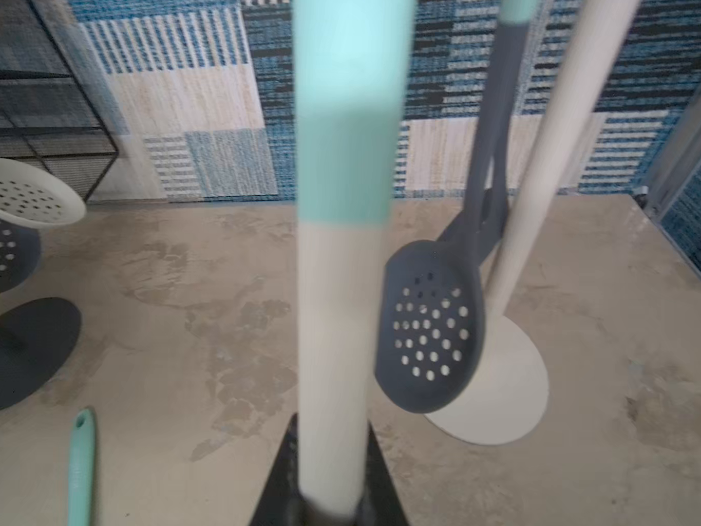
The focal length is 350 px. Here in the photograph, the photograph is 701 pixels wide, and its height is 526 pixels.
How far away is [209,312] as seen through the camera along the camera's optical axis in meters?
0.42

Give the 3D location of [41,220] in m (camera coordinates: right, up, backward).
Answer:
(-0.324, 0.041, -0.338)

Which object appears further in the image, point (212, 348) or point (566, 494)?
point (212, 348)

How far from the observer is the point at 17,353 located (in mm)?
382

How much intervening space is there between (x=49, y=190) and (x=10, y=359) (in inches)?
7.35

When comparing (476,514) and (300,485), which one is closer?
(300,485)

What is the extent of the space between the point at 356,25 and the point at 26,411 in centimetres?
48.6

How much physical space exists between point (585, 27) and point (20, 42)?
2.046 feet

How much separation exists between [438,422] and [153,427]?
27.3 cm

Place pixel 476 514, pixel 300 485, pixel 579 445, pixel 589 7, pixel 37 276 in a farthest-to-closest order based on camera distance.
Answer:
pixel 37 276, pixel 579 445, pixel 476 514, pixel 589 7, pixel 300 485

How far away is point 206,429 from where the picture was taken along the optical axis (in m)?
0.33

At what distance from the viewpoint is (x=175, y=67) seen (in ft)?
1.44

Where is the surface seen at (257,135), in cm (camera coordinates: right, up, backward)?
(-14.2, 18.0, -50.5)

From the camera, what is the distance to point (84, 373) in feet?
1.22

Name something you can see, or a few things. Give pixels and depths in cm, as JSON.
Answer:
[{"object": "dark skimmer", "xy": [429, 326], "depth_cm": 24.3}]

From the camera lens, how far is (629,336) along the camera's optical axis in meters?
0.39

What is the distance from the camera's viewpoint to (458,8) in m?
0.39

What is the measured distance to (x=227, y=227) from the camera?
0.52 meters
